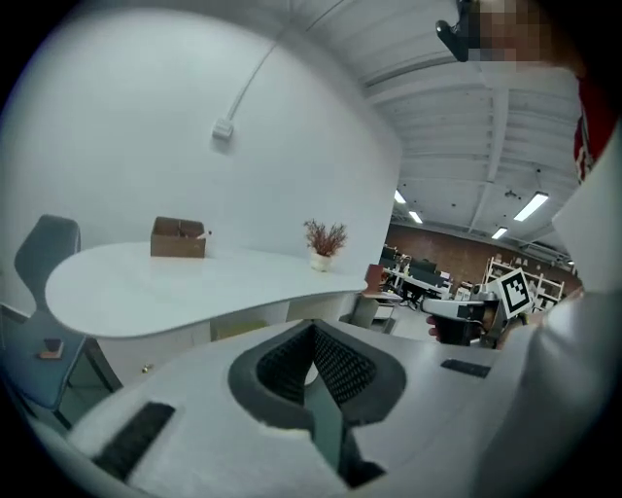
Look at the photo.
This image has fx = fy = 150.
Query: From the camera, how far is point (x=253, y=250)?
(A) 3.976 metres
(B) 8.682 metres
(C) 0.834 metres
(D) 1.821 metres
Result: (C) 0.834 metres
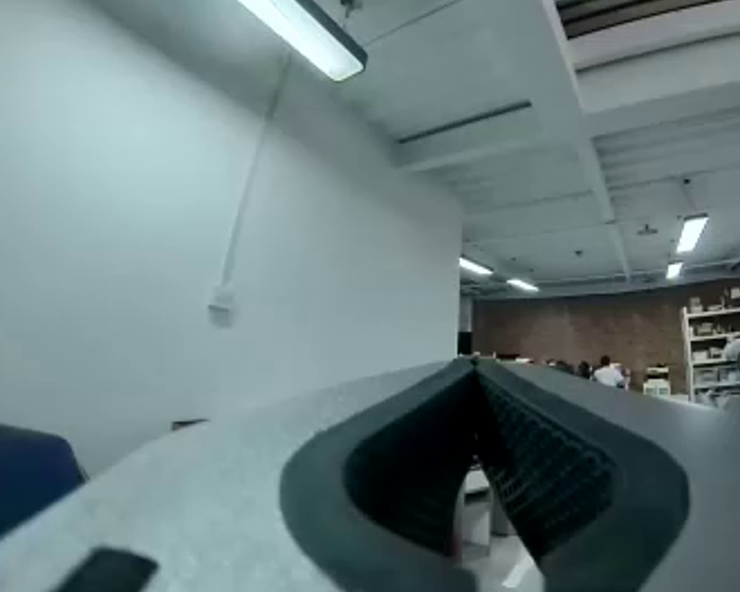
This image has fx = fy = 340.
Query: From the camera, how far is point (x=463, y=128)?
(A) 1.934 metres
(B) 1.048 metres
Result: (A) 1.934 metres
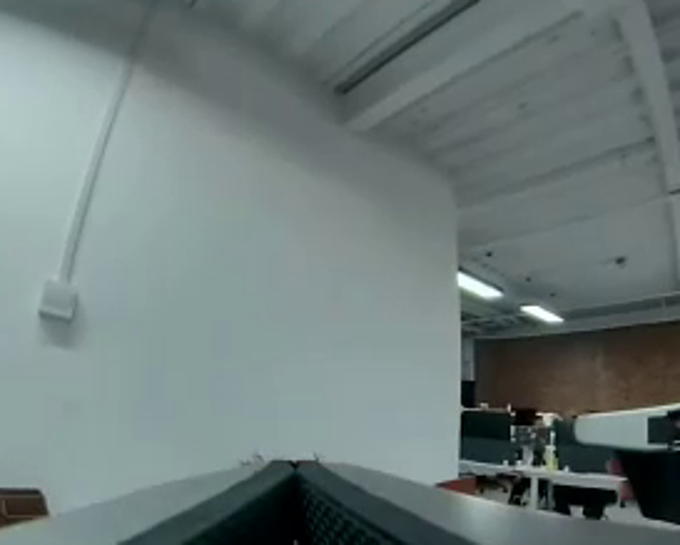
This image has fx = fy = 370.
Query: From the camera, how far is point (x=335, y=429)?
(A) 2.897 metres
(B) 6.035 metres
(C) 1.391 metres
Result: (C) 1.391 metres
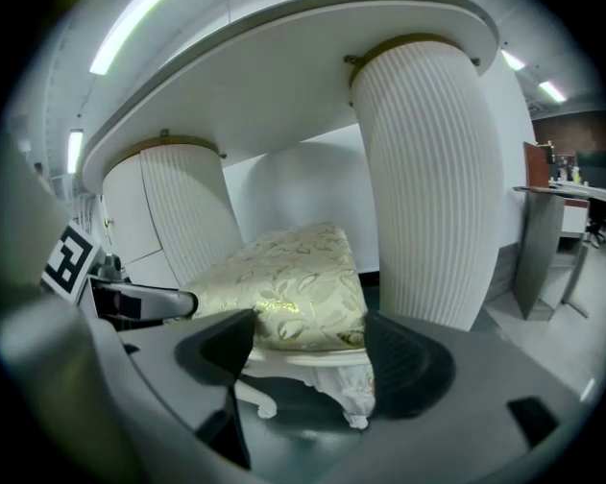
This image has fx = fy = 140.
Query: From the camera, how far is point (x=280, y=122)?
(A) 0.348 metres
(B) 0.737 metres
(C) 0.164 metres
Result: (A) 0.348 metres
